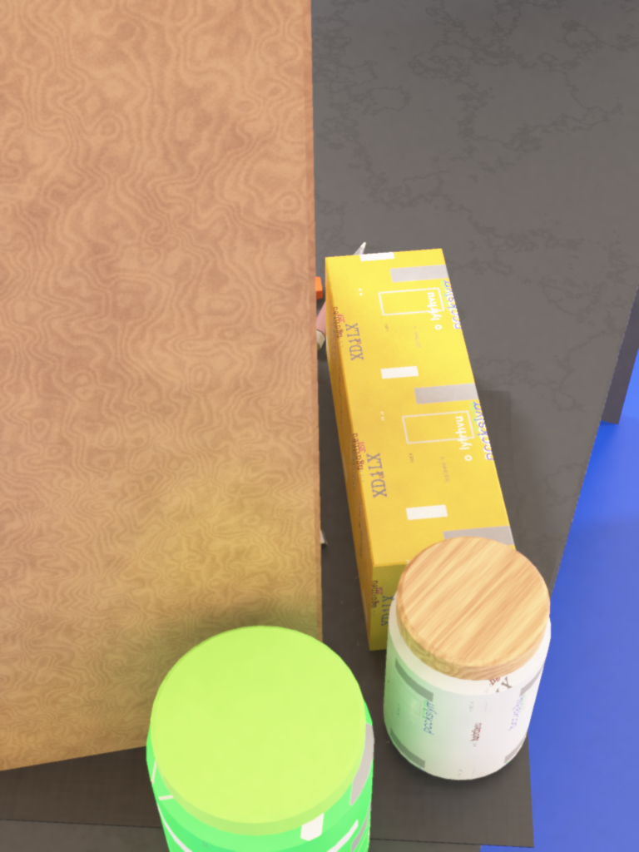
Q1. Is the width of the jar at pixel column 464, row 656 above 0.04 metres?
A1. Yes

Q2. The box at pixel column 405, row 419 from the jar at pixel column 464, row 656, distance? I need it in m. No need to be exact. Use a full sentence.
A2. The estimated distance from the jar at pixel column 464, row 656 to the box at pixel column 405, row 419 is 0.15 metres.

